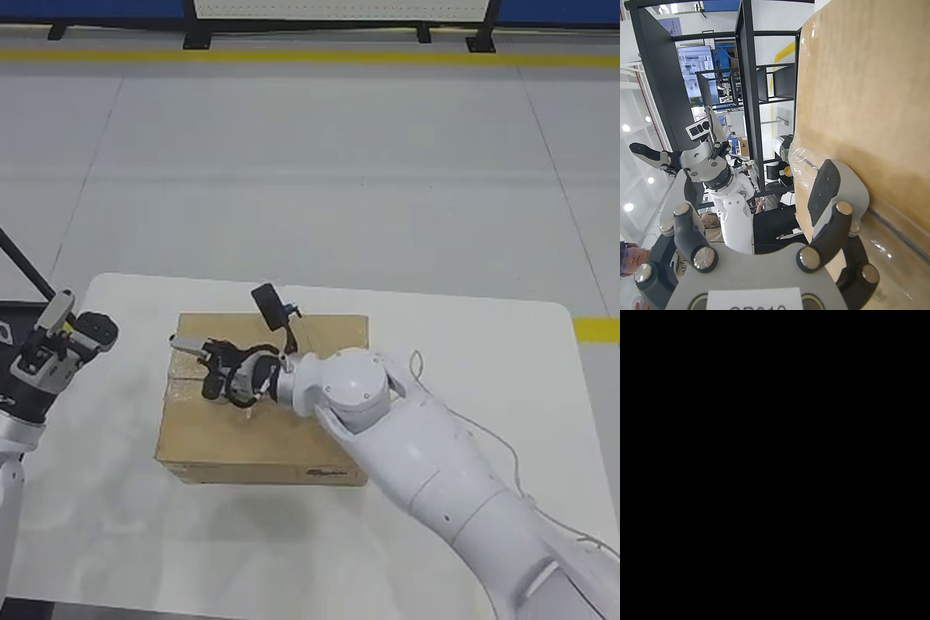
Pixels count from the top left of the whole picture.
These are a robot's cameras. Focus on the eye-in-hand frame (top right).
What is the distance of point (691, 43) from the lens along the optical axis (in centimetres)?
219.0

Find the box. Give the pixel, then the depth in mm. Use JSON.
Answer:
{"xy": [874, 103], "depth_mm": 73}

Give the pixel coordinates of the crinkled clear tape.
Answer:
(803,167)

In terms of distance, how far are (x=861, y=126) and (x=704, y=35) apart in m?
0.796

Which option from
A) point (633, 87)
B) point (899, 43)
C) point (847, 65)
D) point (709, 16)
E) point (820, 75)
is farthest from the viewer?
point (633, 87)

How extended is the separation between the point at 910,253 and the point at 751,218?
321 mm

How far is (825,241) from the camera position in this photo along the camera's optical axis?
0.064 meters

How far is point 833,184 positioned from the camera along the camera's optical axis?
85mm

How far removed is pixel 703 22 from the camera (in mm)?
2199

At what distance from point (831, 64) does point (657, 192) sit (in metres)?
5.071

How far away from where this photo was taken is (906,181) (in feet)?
0.218

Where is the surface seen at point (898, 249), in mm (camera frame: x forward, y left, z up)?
(74, -65, -50)

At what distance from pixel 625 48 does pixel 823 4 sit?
3.096 m

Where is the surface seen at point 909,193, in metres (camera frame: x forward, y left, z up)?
(0.066, -0.062, -0.018)

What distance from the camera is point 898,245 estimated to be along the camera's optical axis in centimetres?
7.4

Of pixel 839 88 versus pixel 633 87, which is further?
pixel 633 87

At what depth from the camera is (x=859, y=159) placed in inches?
3.50

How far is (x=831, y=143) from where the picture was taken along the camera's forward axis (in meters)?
0.111

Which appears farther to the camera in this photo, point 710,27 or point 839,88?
point 710,27
